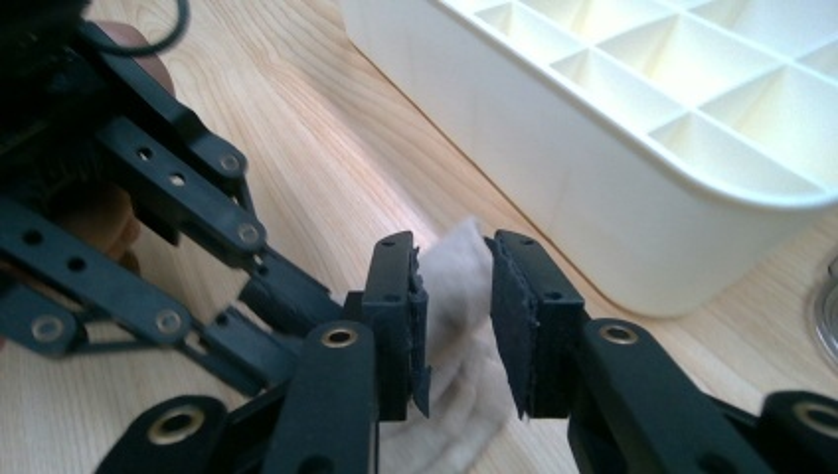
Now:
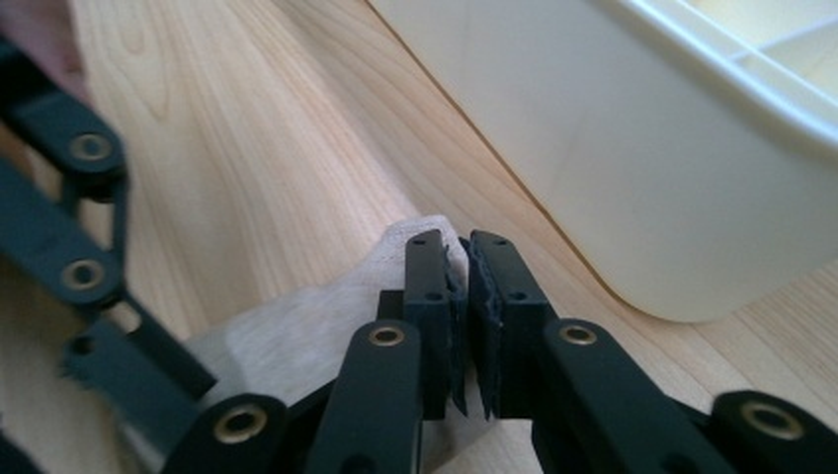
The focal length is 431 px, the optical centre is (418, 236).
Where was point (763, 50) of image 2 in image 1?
[701, 107]
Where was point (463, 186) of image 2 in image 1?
[483, 225]
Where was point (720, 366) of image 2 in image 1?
[697, 349]
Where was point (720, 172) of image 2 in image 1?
[660, 208]
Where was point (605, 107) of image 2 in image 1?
[582, 165]
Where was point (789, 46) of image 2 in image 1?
[722, 99]
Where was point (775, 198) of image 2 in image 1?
[696, 223]
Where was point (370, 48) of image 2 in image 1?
[396, 118]
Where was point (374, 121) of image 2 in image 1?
[406, 179]
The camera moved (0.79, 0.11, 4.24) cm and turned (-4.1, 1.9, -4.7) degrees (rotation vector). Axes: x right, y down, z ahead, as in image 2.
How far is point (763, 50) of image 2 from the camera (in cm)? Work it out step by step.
In image 1: (701, 107)
Lens distortion: small
Without the rotation = (701, 107) rotated by (4.1, -1.9, 4.7) degrees = (698, 99)
Disparity in x = 698 - 763 = -65 px
Pixels from centre = 698 - 418 = 280 px
Depth = (focal length * move right - pixels from centre * move ahead) / disparity = (431 * 0.79 - 280 * 4.24) / (-65) = (340.49 - 1187.2) / (-65) = -846.71 / (-65) = 13.0 cm
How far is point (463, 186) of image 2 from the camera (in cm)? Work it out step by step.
In image 1: (483, 225)
Lens distortion: small
Without the rotation = (483, 225) rotated by (4.1, -1.9, 4.7) degrees = (471, 199)
Disparity in y = 199 - 186 = 13 px
Pixels from centre = 199 - 236 = -37 px
Depth = (focal length * move down - pixels from centre * move ahead) / disparity = (431 * 0.11 - (-37) * 4.24) / 13 = (47.41 - (-156.88)) / 13 = 204.29 / 13 = 15.7 cm
